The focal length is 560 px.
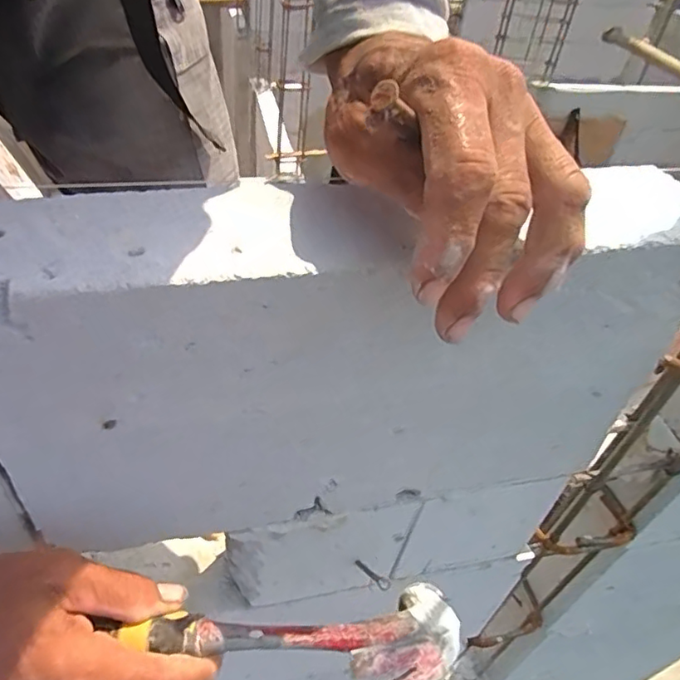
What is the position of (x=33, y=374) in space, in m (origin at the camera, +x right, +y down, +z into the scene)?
(-0.128, 0.015, 0.223)

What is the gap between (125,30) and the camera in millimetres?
420

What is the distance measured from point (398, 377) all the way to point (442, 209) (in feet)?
0.385

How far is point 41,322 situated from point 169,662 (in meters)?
0.159

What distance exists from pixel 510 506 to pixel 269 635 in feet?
0.775

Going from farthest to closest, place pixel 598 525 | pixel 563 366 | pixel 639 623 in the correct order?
pixel 639 623 → pixel 598 525 → pixel 563 366

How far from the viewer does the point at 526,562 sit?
50.3 cm

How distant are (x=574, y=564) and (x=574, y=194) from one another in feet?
1.715

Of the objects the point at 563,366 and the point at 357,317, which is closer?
the point at 357,317

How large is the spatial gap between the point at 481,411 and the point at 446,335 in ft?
0.426

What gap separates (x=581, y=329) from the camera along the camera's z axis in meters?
0.300

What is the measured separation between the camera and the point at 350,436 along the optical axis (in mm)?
313

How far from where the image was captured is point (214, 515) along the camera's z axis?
0.329 meters

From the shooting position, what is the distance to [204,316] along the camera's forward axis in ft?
0.741

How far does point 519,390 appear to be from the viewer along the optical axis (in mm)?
323

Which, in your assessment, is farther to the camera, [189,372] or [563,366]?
[563,366]

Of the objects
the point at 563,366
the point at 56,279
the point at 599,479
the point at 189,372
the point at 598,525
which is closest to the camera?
the point at 56,279

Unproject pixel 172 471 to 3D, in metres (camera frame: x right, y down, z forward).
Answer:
(-0.089, 0.070, 0.287)

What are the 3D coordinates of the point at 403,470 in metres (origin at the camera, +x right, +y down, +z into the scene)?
(0.039, 0.083, 0.351)

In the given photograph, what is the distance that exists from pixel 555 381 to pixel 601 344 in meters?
0.031

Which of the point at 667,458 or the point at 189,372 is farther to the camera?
the point at 667,458

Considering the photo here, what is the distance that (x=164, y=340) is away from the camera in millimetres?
229

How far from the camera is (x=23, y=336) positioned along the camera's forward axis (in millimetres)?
209
